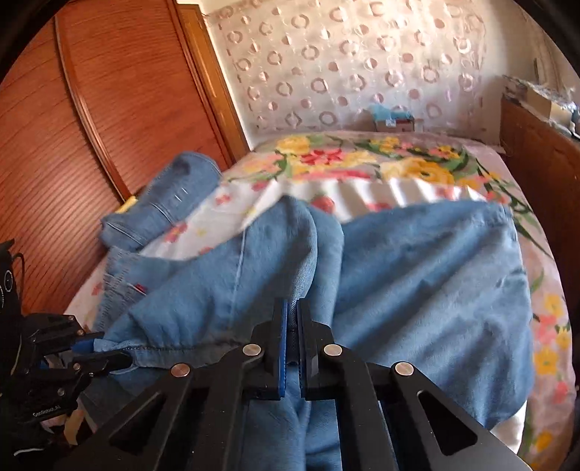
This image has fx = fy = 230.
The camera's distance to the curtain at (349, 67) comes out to 147 cm.
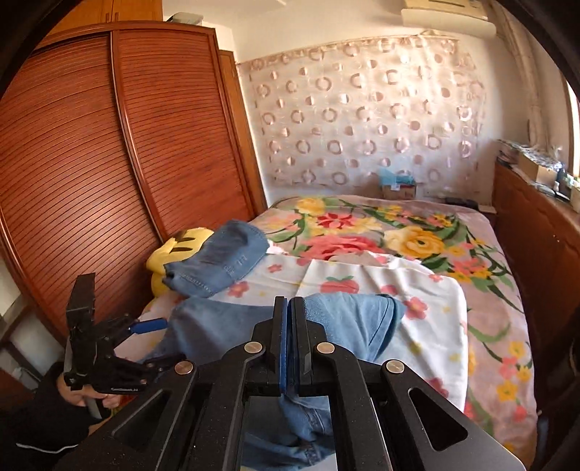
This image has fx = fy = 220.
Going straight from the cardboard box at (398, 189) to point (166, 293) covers 180 cm.
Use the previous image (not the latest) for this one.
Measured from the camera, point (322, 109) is 181 cm away.
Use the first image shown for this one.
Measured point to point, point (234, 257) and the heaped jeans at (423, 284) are 15 cm apart.
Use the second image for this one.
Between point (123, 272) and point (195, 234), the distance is 37 cm.
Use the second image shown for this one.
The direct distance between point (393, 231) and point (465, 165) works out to 125 cm.
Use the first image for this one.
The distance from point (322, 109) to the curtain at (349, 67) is 47 cm.
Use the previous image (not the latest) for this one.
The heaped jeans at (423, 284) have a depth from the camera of 17 cm.
